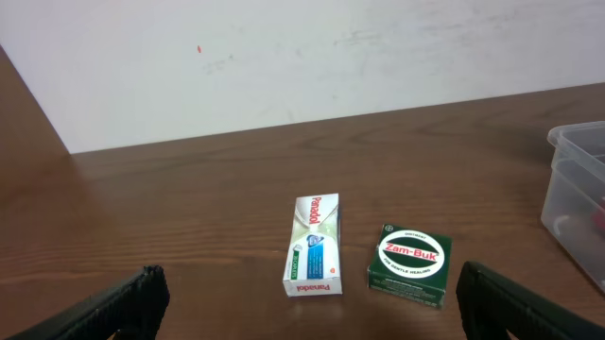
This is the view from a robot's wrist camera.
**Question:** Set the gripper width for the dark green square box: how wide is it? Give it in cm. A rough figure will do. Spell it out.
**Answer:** six centimetres

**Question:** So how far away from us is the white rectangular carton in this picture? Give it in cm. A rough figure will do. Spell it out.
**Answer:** twenty-nine centimetres

